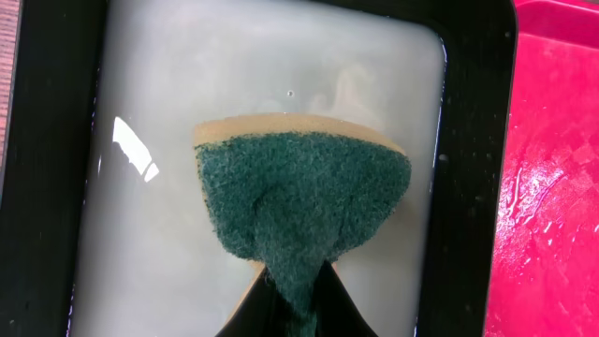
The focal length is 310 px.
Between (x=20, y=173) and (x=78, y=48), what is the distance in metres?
0.056

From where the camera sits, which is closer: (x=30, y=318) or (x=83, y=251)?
(x=30, y=318)

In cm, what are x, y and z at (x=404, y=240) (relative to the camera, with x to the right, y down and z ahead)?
(5.7, 3.8, 16.4)

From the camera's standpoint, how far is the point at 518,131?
0.176m

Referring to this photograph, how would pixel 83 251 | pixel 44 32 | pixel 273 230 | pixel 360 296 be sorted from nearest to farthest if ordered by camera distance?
pixel 273 230 < pixel 44 32 < pixel 83 251 < pixel 360 296

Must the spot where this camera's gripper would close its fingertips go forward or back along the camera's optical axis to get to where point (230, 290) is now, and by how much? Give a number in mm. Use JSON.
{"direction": "forward", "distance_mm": 56}

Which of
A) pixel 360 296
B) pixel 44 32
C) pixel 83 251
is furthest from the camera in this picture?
pixel 360 296

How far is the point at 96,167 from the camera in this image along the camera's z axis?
14.0 cm

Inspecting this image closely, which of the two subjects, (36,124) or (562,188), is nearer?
(36,124)

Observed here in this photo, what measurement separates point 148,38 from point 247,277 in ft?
0.412

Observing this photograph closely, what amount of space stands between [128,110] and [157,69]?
0.024 m

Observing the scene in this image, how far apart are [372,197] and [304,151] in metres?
0.024

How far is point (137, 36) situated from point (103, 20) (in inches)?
0.58

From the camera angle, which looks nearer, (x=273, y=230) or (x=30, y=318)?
(x=273, y=230)

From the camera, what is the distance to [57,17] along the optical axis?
0.368ft

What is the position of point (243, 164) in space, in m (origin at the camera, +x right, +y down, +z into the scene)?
(-0.014, -0.001, 0.074)

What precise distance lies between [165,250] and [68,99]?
77mm

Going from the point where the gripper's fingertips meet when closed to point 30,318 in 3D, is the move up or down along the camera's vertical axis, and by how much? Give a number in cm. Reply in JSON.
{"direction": "down", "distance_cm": 2.3}

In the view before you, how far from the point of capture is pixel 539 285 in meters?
0.180

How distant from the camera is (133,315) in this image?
144 mm

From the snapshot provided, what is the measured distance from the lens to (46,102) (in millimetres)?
111

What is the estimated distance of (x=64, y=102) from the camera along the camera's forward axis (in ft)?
0.394

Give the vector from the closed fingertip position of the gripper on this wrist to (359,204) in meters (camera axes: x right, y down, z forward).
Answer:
(0.017, -0.024, -0.012)

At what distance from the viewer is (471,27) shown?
14.6 cm

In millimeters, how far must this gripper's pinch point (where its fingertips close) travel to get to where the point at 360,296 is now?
82

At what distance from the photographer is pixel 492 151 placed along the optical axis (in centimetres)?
13.2

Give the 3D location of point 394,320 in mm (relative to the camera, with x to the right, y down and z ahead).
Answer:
(51, 82, 164)
